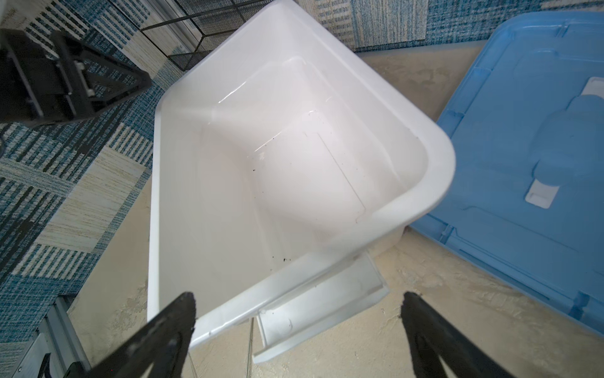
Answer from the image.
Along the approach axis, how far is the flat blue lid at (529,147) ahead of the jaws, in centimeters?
around 17.1cm

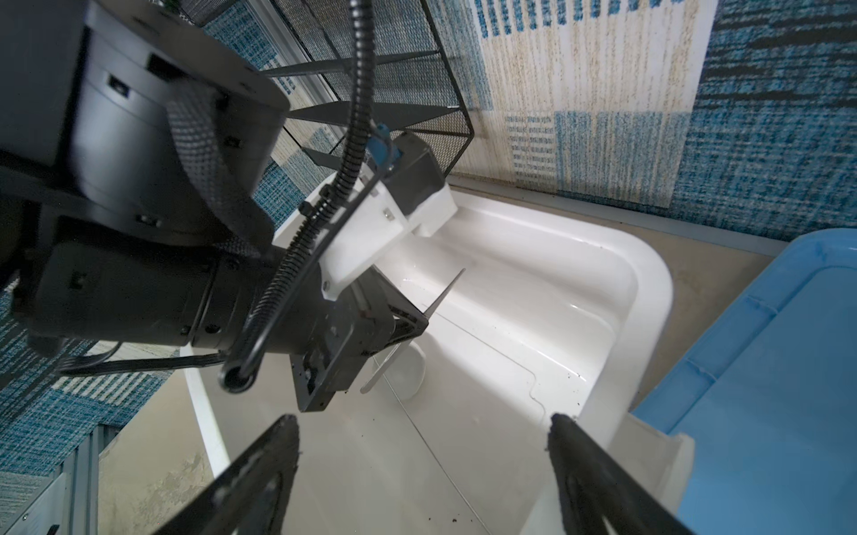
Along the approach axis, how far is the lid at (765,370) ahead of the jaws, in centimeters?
around 10.6cm

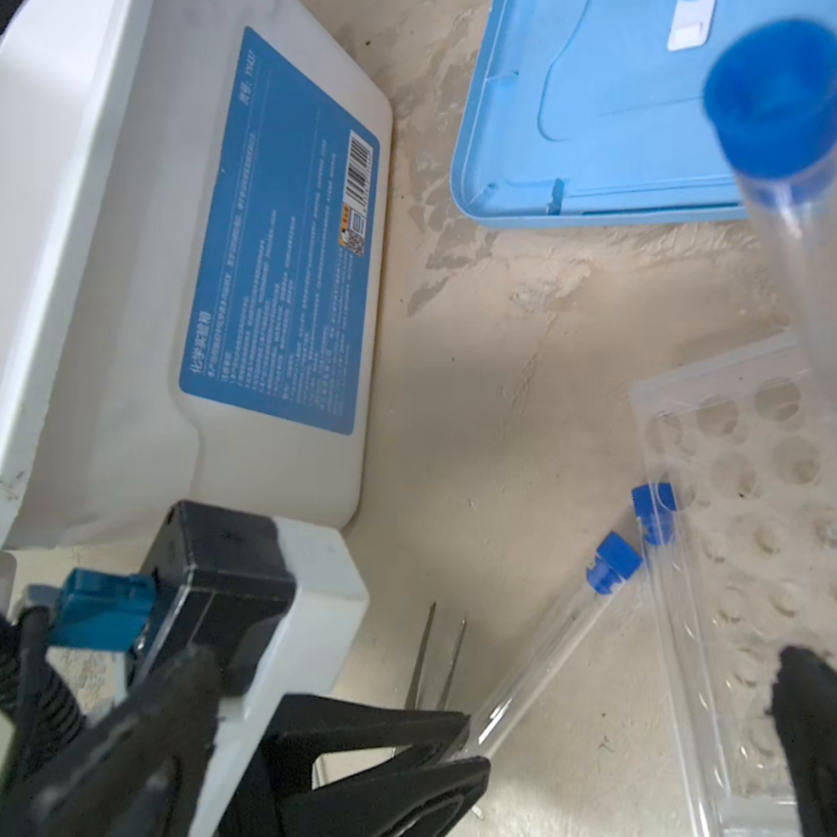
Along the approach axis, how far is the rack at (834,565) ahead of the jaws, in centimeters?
around 8.0cm

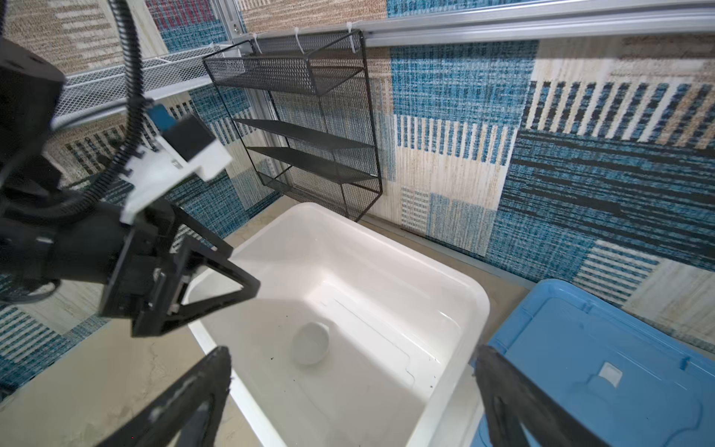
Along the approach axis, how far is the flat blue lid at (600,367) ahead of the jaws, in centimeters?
around 15.7cm

